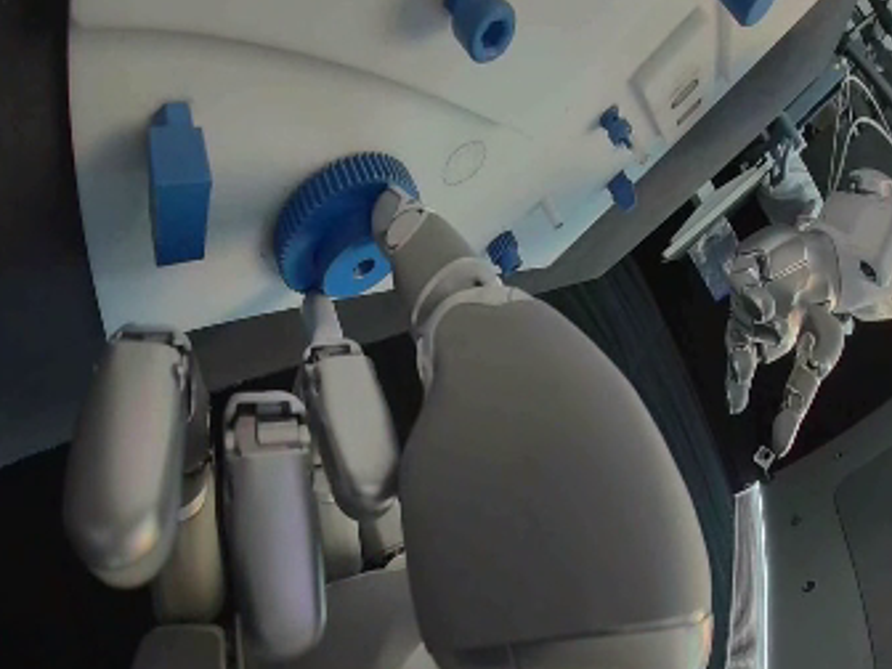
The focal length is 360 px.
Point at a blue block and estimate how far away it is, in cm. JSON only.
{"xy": [179, 181], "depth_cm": 5.7}
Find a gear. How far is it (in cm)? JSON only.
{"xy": [343, 224], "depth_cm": 11.8}
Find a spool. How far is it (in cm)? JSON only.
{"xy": [481, 17], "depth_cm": 6.1}
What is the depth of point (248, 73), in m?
0.070
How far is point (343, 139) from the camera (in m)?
0.105
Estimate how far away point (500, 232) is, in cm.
23.3
